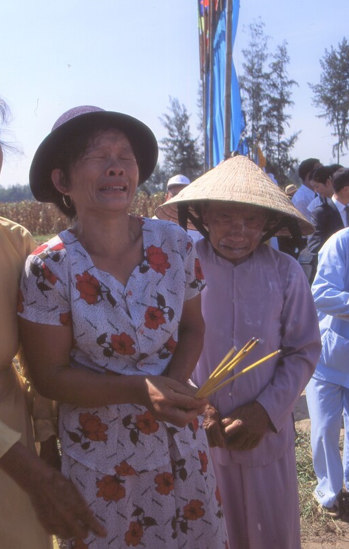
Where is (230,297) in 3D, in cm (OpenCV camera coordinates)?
(24, 10, 219)

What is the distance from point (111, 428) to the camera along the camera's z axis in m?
1.66

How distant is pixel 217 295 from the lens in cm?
221

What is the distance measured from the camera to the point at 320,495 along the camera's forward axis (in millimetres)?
3556

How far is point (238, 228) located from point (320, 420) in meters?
1.95

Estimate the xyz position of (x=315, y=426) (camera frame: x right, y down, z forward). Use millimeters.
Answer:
(973, 1051, 3563)

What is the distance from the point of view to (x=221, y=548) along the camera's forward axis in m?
1.81

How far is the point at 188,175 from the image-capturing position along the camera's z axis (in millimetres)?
35973

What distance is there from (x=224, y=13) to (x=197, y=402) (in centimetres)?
535

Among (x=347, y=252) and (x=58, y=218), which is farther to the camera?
(x=58, y=218)

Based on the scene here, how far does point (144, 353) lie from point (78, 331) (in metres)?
0.22

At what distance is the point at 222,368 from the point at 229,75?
442 cm

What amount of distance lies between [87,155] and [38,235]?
85.9ft

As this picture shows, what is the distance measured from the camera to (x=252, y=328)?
2133mm

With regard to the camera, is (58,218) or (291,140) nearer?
(58,218)

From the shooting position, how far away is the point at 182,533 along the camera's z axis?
175 centimetres

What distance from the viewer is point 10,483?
161cm

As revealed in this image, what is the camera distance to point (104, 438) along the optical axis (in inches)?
64.9

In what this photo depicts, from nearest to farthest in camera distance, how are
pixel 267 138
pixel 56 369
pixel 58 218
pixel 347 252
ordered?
pixel 56 369, pixel 347 252, pixel 58 218, pixel 267 138

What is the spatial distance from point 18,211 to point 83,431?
27509 millimetres

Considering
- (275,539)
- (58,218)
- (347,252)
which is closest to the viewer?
(275,539)

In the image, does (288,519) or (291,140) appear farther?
(291,140)

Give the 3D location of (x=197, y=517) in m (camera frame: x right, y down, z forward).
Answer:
(0.08, 0.83, 1.76)
